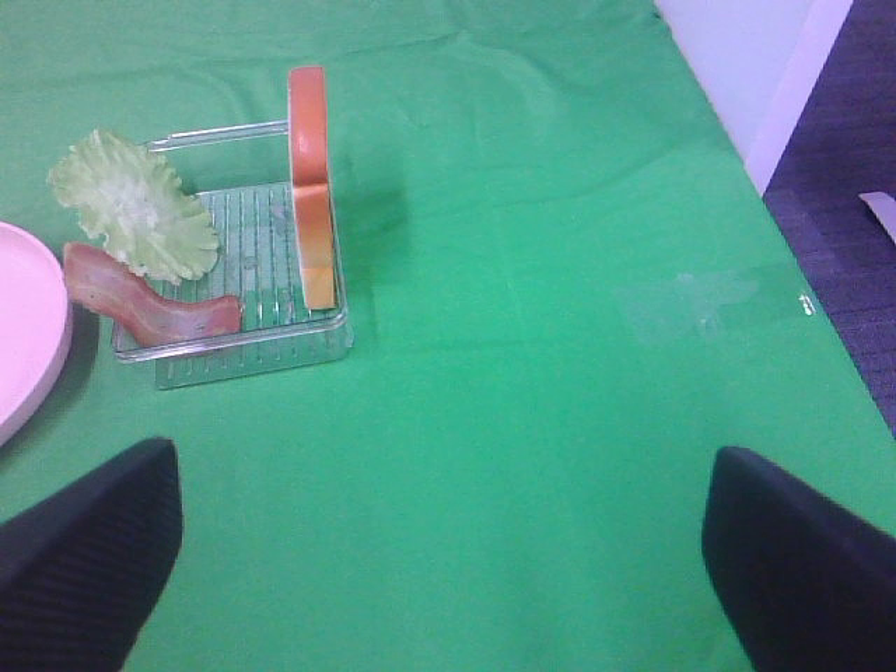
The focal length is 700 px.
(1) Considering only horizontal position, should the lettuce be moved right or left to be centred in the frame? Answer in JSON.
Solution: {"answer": "right"}
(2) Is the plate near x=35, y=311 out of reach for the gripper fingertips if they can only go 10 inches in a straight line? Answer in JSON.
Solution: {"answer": true}
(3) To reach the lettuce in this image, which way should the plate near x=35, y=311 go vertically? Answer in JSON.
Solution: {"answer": "up"}
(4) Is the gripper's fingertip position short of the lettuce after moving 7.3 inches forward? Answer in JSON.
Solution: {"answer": true}
